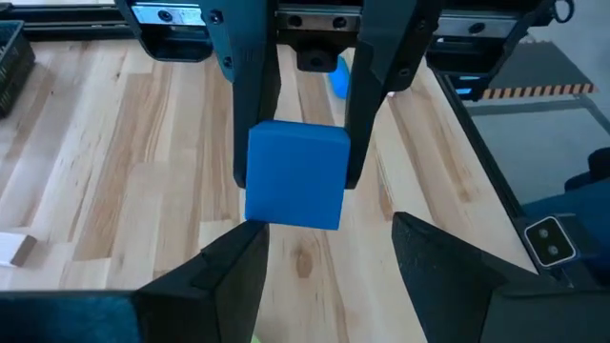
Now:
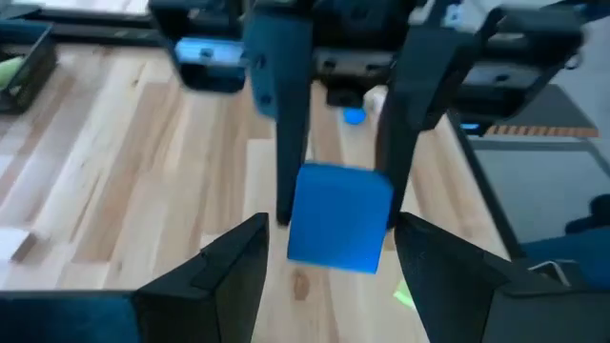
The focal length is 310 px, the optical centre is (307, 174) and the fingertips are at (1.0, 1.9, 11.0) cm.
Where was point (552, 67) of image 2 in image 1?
[529, 13]
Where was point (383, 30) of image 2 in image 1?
out of view
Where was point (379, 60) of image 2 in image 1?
[347, 15]
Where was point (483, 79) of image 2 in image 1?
[457, 29]
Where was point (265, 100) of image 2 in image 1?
[228, 63]
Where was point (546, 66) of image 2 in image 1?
[523, 12]
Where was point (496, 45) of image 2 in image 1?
out of view
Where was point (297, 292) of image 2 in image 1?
[300, 270]
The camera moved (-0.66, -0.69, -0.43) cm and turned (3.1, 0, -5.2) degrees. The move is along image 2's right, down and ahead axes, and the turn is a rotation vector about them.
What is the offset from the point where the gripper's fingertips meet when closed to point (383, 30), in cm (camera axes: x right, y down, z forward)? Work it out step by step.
Match in image 1: out of view, so can't triangulate
Depth by eye ≈ 12.7 cm
Right of the camera = (x − centre x) × depth / focal length = (383 − 307) × 12.7 / 310 = 3.1 cm
Down from the camera = (y − centre y) × depth / focal length = (30 − 174) × 12.7 / 310 = -5.9 cm
Offset = (right, down, depth) − fingertips = (3.1, -5.9, 12.7) − (1.0, 1.9, 11.0) = (2.1, -7.8, 1.7) cm
Would the fingertips close on that exact spot? no
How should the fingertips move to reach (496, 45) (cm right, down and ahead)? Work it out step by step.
Match in image 1: out of view, so can't triangulate
Depth by eye ≈ 13.9 cm
Right of the camera ≈ 8.6 cm
Down from the camera ≈ -5.9 cm
Offset = (right, down, depth) − fingertips = (8.6, -5.9, 13.9) − (1.0, 1.9, 11.0) = (7.6, -7.8, 2.9) cm
Would the fingertips close on that exact spot? no
